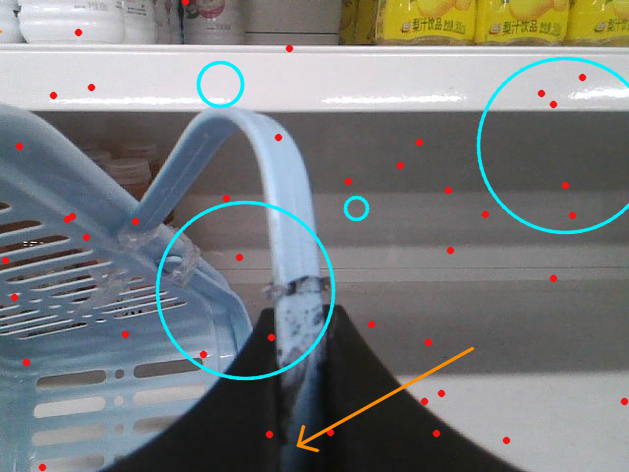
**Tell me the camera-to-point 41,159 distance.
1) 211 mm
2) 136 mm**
2)

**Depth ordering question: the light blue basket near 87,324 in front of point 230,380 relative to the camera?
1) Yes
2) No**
2)

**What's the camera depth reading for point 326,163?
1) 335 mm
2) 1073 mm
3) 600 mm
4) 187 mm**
3)

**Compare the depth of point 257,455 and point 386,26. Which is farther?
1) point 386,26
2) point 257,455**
1)

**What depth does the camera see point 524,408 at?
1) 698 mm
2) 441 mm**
2)

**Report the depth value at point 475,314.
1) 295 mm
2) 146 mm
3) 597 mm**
3)

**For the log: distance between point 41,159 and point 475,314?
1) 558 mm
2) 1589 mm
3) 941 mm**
1)

